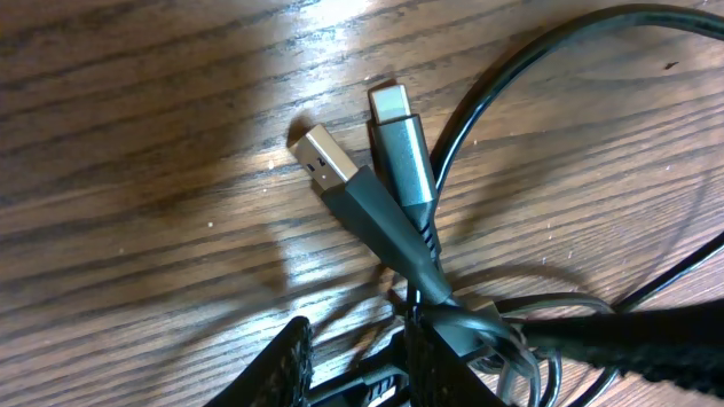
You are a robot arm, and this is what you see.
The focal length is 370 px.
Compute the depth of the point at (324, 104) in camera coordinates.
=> 8.3 cm.
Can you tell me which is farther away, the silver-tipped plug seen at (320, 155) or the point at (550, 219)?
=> The point at (550, 219).
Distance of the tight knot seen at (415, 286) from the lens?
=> 9.4 cm.
